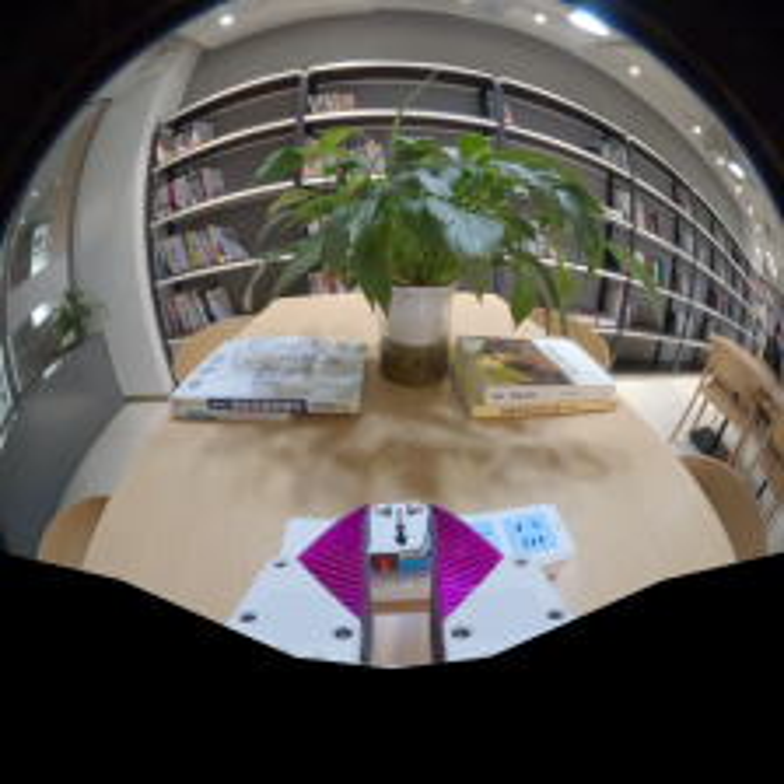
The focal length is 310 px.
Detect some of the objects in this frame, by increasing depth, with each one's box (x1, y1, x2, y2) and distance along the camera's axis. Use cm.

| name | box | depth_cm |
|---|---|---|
| book | [448, 350, 620, 420] | 34.8 |
| book | [455, 336, 616, 406] | 36.5 |
| book | [172, 336, 368, 420] | 37.9 |
| wooden chair | [172, 315, 256, 382] | 62.3 |
| wooden chair | [528, 308, 609, 368] | 67.6 |
| book | [172, 175, 192, 210] | 123.9 |
| book | [200, 168, 224, 200] | 125.6 |
| book | [206, 287, 234, 322] | 169.4 |

